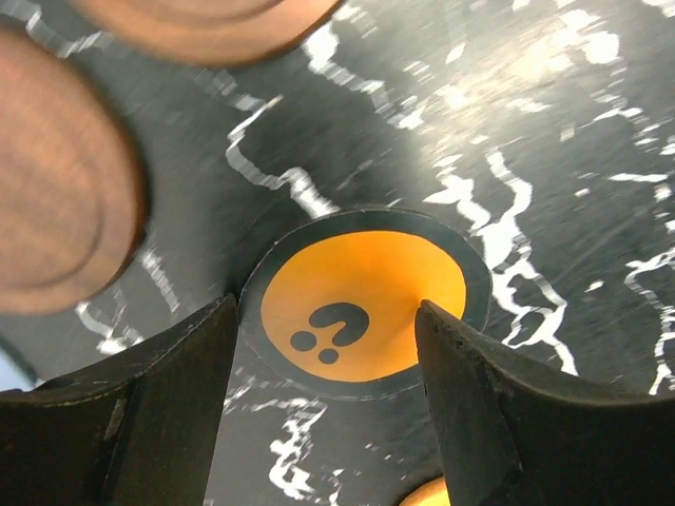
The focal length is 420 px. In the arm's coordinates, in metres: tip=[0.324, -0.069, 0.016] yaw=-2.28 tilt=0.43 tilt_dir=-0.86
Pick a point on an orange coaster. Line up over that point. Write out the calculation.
Orange coaster: pixel (331, 299)
Spot straight below the gripper: (324, 306)
Gap right in the picture ≈ 0.002 m
Gap up in the picture ≈ 0.003 m
Picture right, in the arm's axes = (cos(yaw), sin(yaw)) = (cos(-2.28), sin(-2.28)) = (-0.651, -0.759)
Picture up, in the arm's axes = (-sin(yaw), cos(yaw)) = (0.759, -0.651)
Move = gap right × picture right + gap up × picture up = 0.002 × (-0.651, -0.759) + 0.003 × (0.759, -0.651) = (0.001, -0.003) m
Target = tip + move = (0.324, -0.069) + (0.001, -0.003) = (0.325, -0.072) m
Length of the move = √(0.001² + (-0.003)²) = 0.003 m
Lined up before moving (within 0.02 m)? 0.003 < 0.02, so yes
